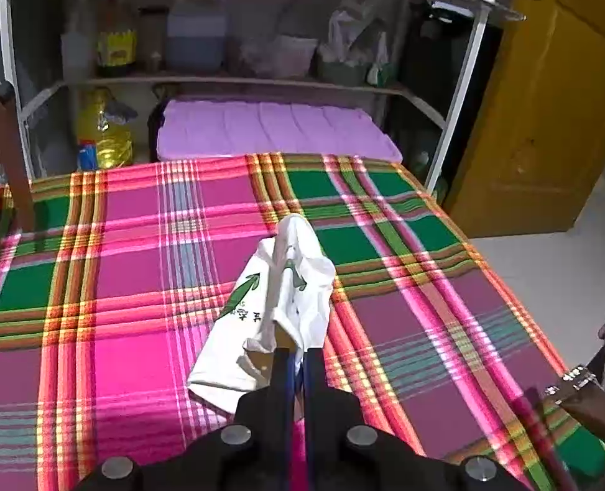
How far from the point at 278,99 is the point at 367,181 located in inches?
30.43

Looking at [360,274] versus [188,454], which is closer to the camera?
[188,454]

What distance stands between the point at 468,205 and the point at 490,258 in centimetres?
20.9

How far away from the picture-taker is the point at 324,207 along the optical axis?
0.287 meters

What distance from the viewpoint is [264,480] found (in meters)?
0.068

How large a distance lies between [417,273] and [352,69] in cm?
90.1

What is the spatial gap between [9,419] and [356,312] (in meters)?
0.193

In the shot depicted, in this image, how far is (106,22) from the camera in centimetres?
76.4

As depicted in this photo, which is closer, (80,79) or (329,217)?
(329,217)

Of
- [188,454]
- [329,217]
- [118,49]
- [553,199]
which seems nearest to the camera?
[188,454]

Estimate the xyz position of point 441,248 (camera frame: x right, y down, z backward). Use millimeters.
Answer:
(103, 2, -271)

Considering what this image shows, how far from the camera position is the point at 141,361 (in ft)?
0.547

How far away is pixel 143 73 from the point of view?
0.890m

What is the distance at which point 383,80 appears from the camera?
40.70 inches

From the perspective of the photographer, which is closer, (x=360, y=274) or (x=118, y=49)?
(x=360, y=274)

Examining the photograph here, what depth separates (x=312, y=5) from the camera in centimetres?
96.4

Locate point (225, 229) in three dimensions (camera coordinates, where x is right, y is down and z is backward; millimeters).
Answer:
(-51, -11, -251)

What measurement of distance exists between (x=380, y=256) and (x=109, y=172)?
0.707 ft

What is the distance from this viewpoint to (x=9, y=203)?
233mm

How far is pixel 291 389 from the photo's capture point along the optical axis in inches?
3.84

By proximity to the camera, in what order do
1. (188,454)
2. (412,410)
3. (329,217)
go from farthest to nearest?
(329,217) > (412,410) > (188,454)

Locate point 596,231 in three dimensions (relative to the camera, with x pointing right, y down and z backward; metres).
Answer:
(1.456, -0.085, -1.485)

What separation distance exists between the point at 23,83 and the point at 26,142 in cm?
13.9
